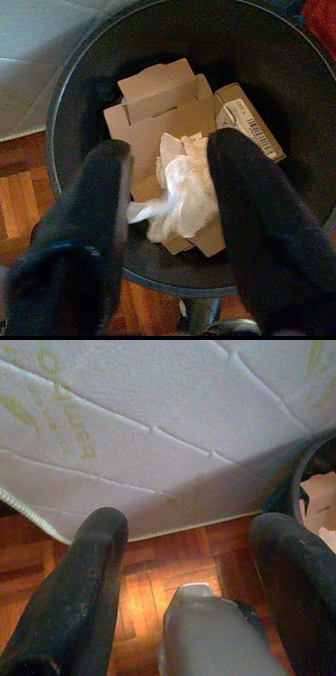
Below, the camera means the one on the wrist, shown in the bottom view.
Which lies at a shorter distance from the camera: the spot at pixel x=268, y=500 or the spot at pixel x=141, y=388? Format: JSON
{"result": "spot at pixel x=141, y=388"}

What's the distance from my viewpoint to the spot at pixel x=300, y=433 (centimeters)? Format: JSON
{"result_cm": 42}

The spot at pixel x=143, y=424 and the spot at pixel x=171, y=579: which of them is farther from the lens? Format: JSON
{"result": "spot at pixel x=171, y=579"}

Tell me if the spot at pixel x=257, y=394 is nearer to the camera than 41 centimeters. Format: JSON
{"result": true}

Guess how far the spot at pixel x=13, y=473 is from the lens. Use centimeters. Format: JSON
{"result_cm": 36}

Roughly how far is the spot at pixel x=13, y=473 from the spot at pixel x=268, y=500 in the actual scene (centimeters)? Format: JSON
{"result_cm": 39}

